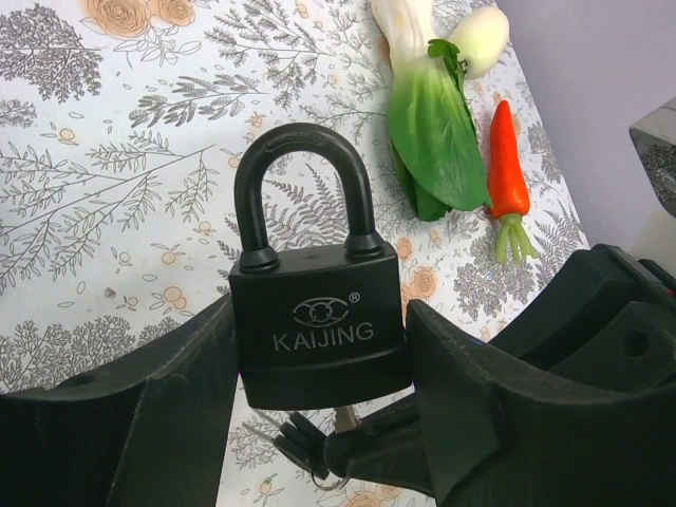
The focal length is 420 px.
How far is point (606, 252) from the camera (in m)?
0.15
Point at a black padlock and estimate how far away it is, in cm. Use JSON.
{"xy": [322, 337], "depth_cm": 12.7}
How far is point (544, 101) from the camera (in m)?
0.59
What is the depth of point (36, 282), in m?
0.23
